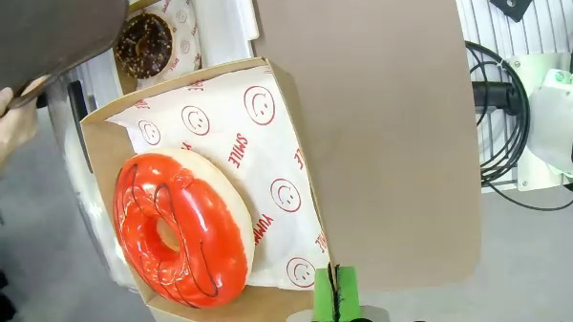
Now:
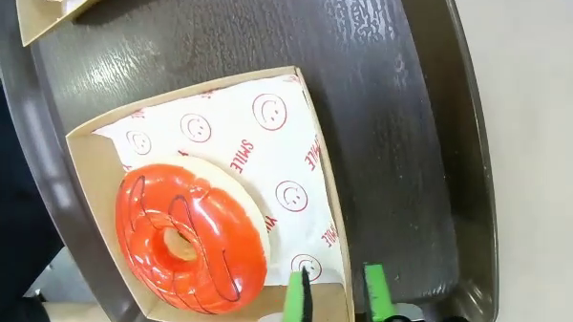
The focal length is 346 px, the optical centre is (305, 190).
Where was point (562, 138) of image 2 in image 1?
[353, 4]
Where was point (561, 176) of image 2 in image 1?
[356, 41]
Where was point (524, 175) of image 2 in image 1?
[314, 39]
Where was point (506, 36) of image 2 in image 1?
out of view
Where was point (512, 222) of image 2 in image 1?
[308, 87]
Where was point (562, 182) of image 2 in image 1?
[359, 47]
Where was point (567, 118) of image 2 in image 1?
out of view
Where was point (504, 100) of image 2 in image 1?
out of view
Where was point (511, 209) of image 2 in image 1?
[304, 73]
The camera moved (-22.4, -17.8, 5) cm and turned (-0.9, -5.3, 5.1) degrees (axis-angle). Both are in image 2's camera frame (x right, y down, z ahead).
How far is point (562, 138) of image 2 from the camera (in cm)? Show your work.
Match in image 1: (353, 4)
Lens distortion: too large to triangulate
Depth by eye ≈ 31.7 cm
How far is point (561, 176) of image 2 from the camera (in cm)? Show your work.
Match in image 1: (356, 41)
Lens distortion: too large to triangulate
Depth by eye ≈ 33.4 cm
